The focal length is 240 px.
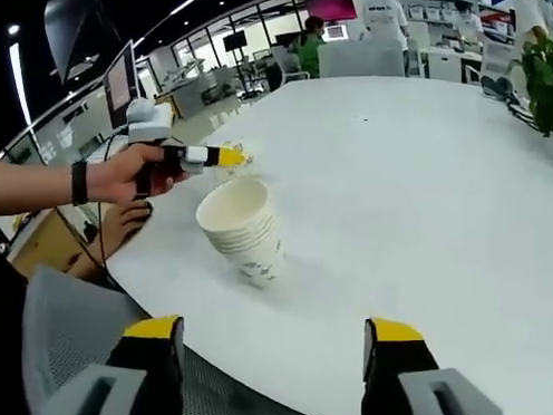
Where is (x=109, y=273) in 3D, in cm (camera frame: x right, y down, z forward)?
(-32.3, 12.9, 35.9)

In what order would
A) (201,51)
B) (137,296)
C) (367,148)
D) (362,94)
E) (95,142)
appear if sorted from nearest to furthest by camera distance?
(137,296) → (367,148) → (362,94) → (95,142) → (201,51)

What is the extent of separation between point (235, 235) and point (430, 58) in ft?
8.775

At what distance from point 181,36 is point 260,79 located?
8.809ft

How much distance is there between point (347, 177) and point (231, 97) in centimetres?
489.0

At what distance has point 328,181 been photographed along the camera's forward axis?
1.291 feet

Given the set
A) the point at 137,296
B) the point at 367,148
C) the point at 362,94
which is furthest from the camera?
the point at 362,94

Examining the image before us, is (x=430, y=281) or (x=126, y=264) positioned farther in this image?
(x=126, y=264)

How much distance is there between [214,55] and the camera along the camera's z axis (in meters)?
4.540

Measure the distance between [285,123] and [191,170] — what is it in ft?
1.399

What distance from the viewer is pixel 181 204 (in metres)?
0.467

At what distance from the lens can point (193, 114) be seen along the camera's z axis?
424.4cm

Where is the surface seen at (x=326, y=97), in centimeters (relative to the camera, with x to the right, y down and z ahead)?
(18.3, -40.4, 78.2)

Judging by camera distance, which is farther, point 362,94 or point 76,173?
point 362,94

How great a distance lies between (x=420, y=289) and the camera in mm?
207

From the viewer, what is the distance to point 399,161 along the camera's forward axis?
38.4 centimetres

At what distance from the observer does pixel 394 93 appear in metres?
0.683

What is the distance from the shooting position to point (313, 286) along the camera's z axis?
0.829 ft

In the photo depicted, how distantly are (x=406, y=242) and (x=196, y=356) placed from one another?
28.3 centimetres

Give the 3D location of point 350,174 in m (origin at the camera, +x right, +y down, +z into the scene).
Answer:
(0.129, -0.057, 0.391)

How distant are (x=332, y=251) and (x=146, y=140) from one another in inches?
11.70

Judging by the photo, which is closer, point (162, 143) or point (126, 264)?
point (162, 143)

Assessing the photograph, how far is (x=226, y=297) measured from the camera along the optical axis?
27.0 centimetres
